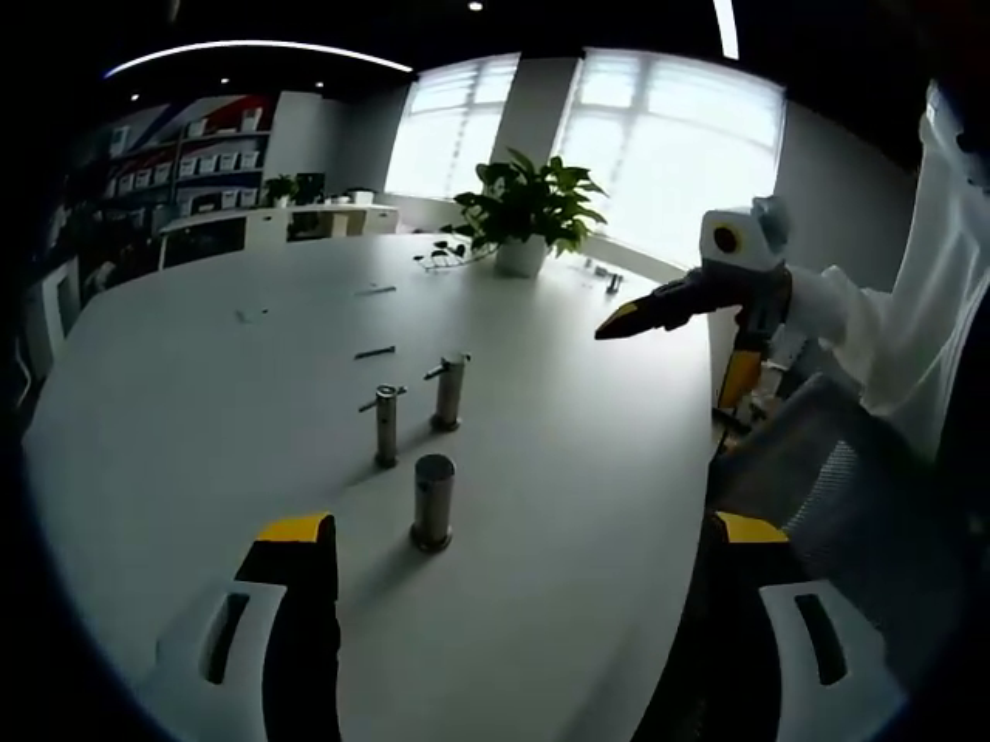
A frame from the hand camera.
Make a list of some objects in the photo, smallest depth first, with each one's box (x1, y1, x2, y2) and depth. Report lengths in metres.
metal cylinder: [410, 454, 455, 553]; 0.166 m
metal pin: [359, 385, 407, 468]; 0.194 m
metal cylinder: [430, 352, 470, 431]; 0.269 m
green potted plant: [432, 150, 606, 278]; 0.762 m
green potted plant: [265, 175, 299, 207]; 2.141 m

